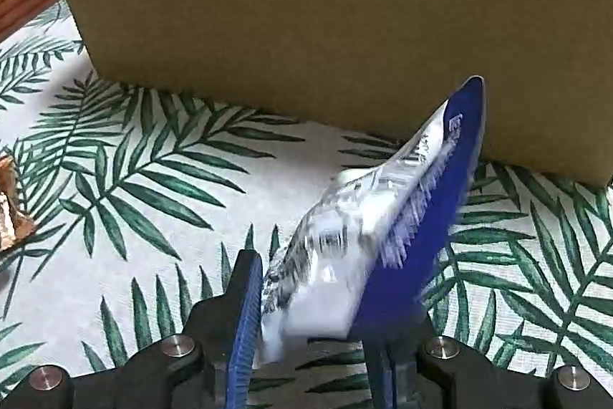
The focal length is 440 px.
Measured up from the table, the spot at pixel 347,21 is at 6 cm.
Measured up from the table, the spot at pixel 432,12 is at 7 cm.
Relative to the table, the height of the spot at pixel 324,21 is 6 cm.
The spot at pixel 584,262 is 0 cm above the table.
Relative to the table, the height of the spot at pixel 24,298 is 0 cm.
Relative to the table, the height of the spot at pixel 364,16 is 6 cm.
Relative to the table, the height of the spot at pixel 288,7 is 6 cm.
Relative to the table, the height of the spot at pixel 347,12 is 6 cm.
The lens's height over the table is 14 cm.
